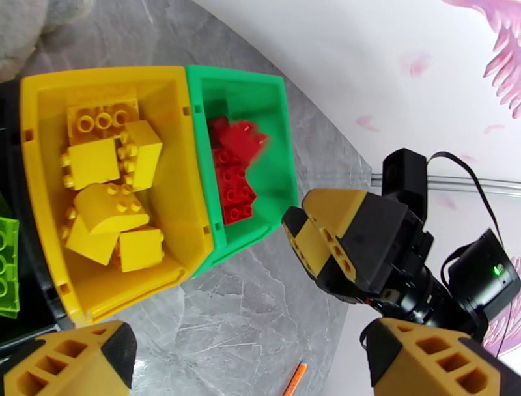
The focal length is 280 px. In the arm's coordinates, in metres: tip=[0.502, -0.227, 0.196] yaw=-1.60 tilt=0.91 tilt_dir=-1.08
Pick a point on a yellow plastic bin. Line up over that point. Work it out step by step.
Yellow plastic bin: at (94, 290)
Spot straight below the gripper: (111, 256)
Error right in the picture: about -0.016 m
Error up in the picture: about -0.029 m
Picture right, in the arm's axes = (cos(yaw), sin(yaw)) = (cos(-1.60), sin(-1.60)) = (-0.029, -1.000)
Picture up, in the arm's axes = (-sin(yaw), cos(yaw)) = (1.000, -0.029)
Move = error right * picture right + error up * picture up = -0.016 * (-0.029, -1.000) + (-0.029) * (1.000, -0.029) = (-0.029, 0.017) m
New position = tip + move = (0.502, -0.227) + (-0.029, 0.017) = (0.473, -0.210) m
Distance to move = sqrt((-0.029)^2 + 0.017^2) = 0.034 m
Lined up to begin with (within 0.02 m)? 0.034 >= 0.02, so no
